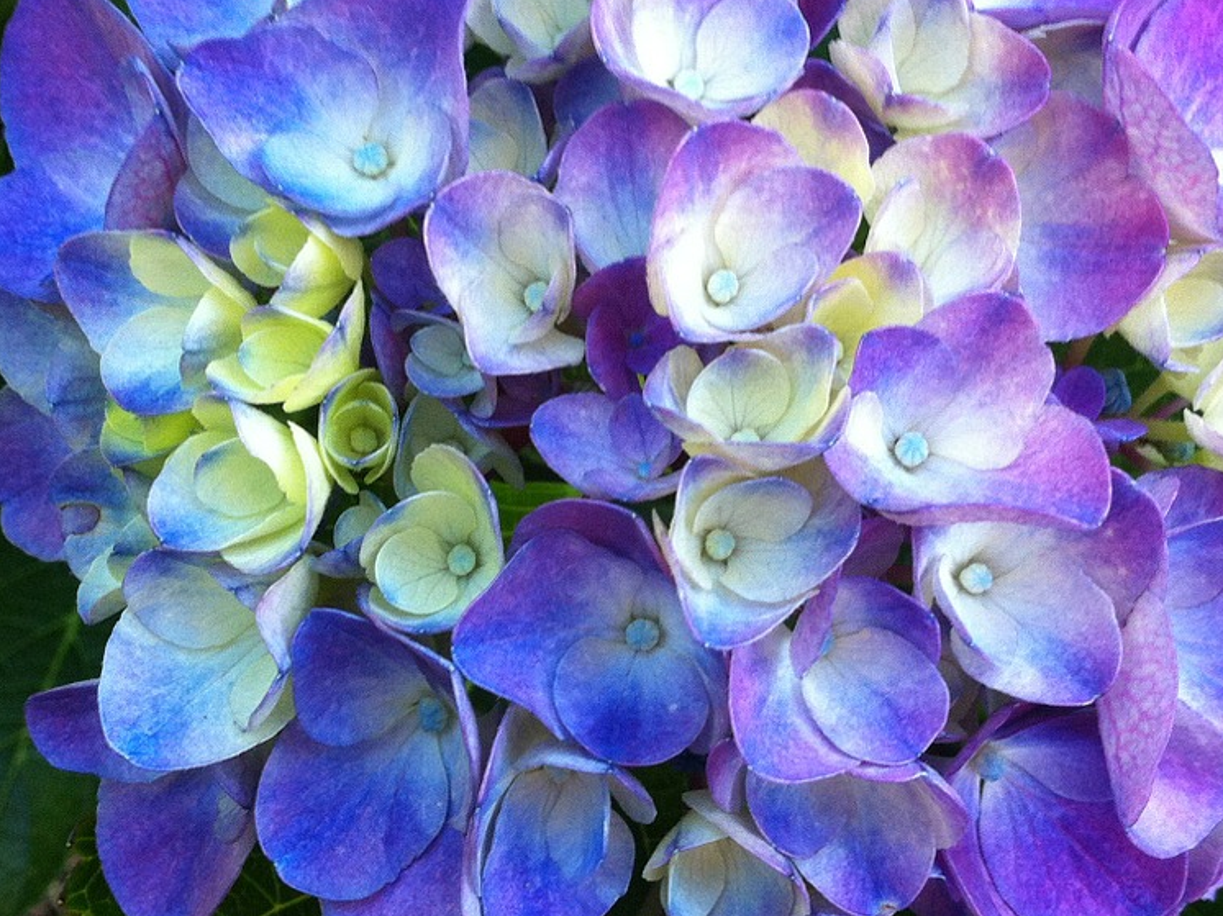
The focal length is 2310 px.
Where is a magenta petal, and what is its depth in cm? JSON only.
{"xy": [1082, 220], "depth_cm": 22.9}
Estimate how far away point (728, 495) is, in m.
0.214
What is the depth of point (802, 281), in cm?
21.6
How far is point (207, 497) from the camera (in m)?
0.221
